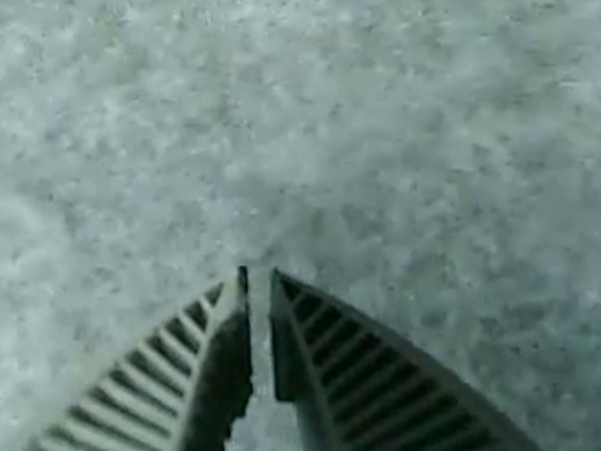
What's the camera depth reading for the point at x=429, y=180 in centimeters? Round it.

around 15 cm

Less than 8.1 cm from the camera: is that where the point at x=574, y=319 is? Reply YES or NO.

NO

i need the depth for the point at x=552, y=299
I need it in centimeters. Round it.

around 14 cm

